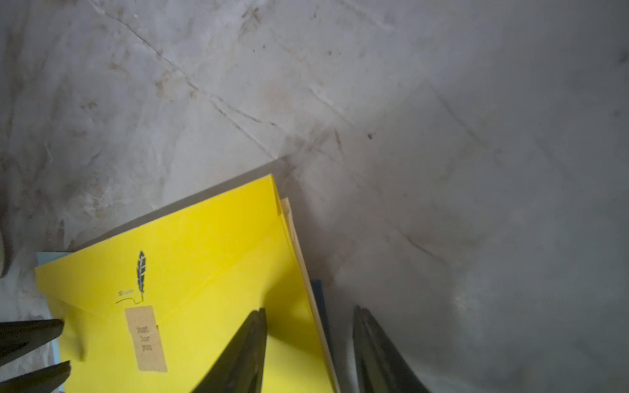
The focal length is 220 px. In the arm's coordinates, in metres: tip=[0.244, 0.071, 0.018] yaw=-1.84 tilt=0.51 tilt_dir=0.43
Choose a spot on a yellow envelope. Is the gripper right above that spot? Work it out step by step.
Yellow envelope: pixel (223, 265)
Going straight down, the gripper lands at: (311, 320)
Offset right in the picture: about -0.041 m
Offset up in the picture: about 0.019 m
Picture right, in the arm's axes = (cos(yaw), sin(yaw)) = (cos(-1.84), sin(-1.84)) = (-0.266, -0.964)
Picture up, in the arm's axes = (-sin(yaw), cos(yaw)) = (0.964, -0.266)
Move = offset right * picture right + offset up * picture up = -0.041 * (-0.266, -0.964) + 0.019 * (0.964, -0.266) = (0.029, 0.034) m
Goal = tip + move = (0.244, 0.071) + (0.029, 0.034) = (0.273, 0.105) m
Distance to move = sqrt(0.029^2 + 0.034^2) = 0.045 m
Lined up (within 0.02 m)? 0.045 >= 0.02, so no
